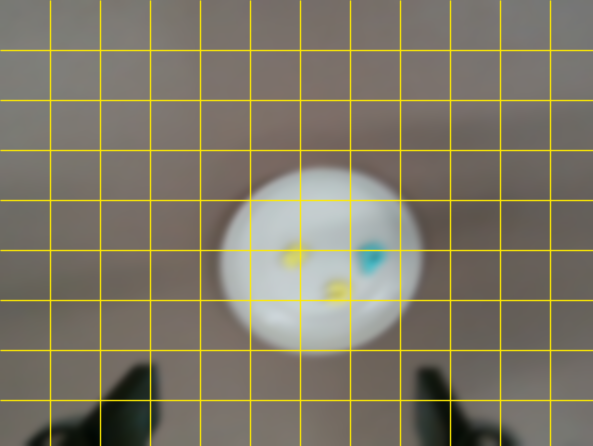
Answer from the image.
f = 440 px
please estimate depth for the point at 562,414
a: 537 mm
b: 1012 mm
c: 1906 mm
a
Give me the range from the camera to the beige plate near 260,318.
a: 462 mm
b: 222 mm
a
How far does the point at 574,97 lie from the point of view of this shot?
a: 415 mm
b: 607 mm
a
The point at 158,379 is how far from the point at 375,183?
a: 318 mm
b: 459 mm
a
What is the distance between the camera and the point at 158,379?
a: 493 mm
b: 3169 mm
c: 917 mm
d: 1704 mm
a
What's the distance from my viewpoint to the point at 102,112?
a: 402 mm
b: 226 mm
a
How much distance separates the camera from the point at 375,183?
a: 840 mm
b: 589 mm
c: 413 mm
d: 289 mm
c
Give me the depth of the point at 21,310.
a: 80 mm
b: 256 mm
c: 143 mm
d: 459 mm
d
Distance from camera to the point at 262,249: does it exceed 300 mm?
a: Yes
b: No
a
